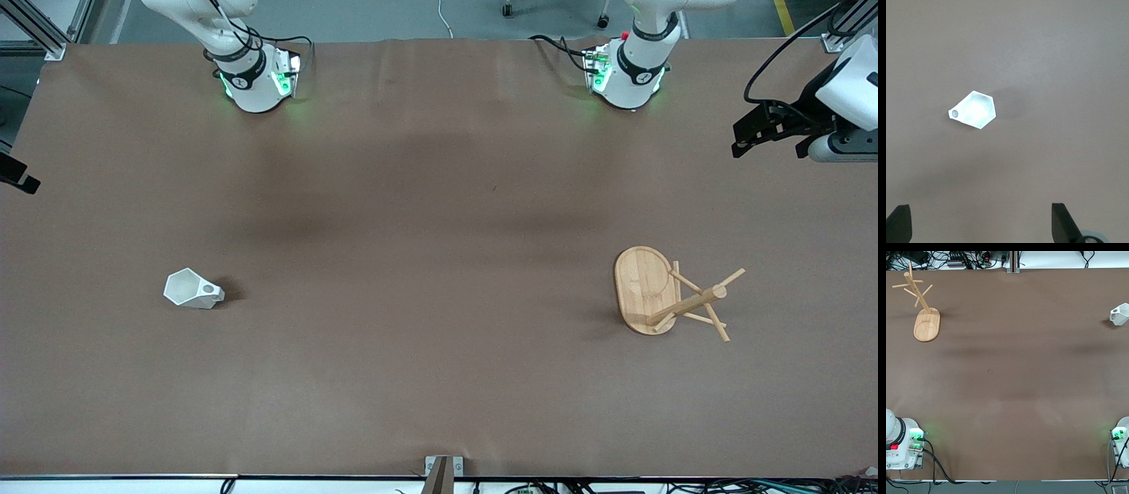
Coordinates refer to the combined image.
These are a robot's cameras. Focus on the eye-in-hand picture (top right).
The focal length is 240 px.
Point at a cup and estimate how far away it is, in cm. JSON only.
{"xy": [974, 110], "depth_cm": 62.8}
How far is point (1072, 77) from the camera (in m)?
0.618
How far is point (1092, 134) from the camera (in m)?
0.635
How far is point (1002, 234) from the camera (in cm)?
67.6
